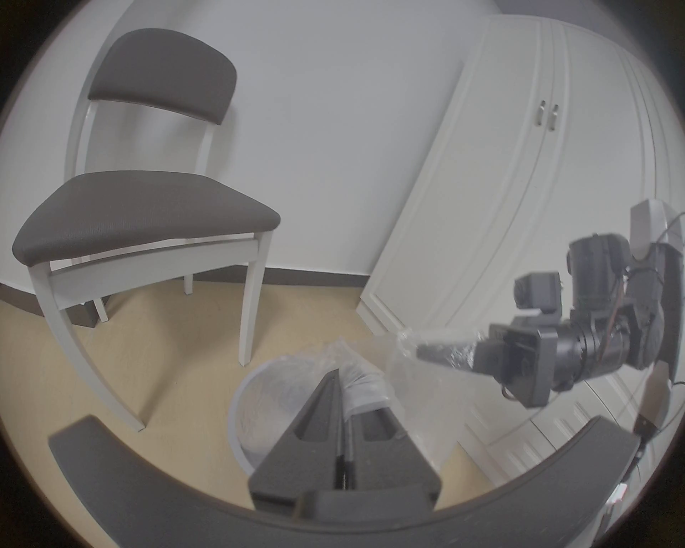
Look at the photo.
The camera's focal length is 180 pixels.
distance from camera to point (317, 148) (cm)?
About 62.0 cm.
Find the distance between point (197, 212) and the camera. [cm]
About 18.1 cm.
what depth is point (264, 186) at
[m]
About 0.612 m.
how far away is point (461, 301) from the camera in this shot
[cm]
About 51.2 cm.
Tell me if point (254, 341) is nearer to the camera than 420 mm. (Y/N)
N.
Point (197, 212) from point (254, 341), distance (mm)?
About 487 mm.
